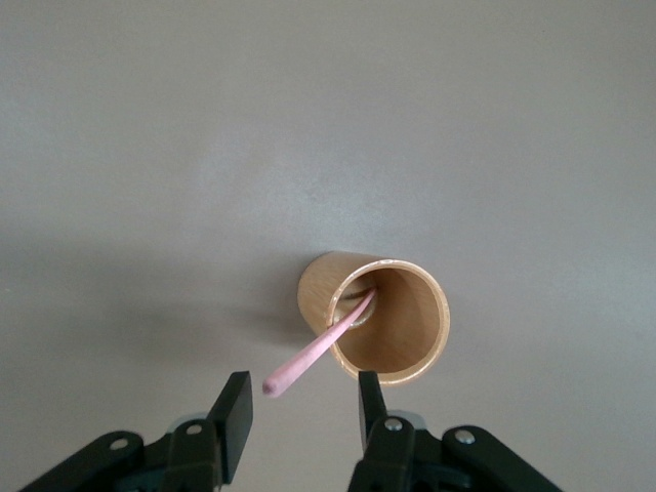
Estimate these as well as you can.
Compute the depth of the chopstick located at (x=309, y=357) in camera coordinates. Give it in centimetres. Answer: about 18.1 cm
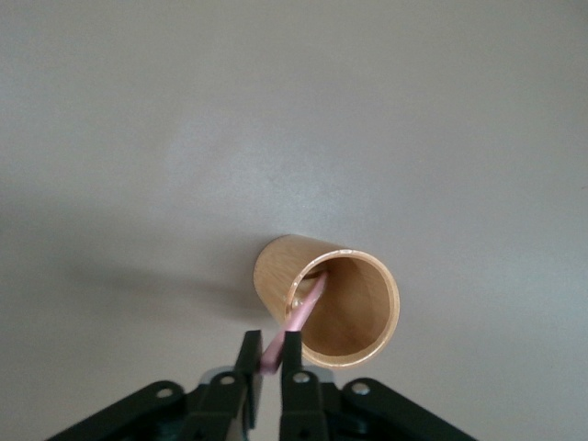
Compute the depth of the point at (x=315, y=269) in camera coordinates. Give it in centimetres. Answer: about 33.6 cm
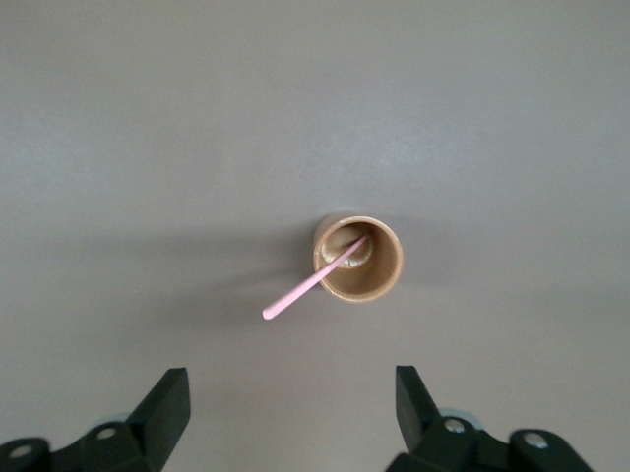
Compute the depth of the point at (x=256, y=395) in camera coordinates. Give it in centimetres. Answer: about 48.9 cm
